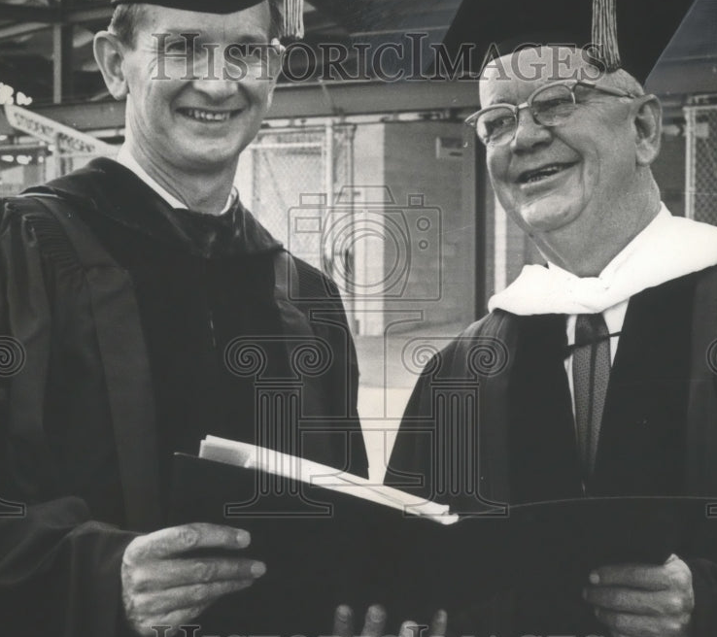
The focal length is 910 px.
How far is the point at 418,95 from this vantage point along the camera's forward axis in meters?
2.66

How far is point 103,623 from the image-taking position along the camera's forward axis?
8.61ft

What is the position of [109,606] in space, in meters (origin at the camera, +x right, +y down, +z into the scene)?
(-0.71, 0.82, 2.61)

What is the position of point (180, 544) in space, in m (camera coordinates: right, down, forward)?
(-0.50, 0.64, 2.57)

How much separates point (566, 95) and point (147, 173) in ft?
4.04

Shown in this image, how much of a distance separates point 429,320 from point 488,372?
230 millimetres

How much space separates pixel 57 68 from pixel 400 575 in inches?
70.7

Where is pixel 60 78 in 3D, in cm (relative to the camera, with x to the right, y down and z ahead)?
(-88, -71, 267)

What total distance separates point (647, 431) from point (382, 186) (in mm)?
1047

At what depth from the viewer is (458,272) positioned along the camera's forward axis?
8.68 ft

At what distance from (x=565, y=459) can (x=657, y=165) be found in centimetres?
90

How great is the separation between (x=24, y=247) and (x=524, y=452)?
1545 millimetres

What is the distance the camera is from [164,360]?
257 cm

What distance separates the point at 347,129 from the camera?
2704mm

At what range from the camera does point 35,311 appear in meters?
2.55

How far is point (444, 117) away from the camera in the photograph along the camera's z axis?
8.71 feet

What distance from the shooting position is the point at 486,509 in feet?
8.67

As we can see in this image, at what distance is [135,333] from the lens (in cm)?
255
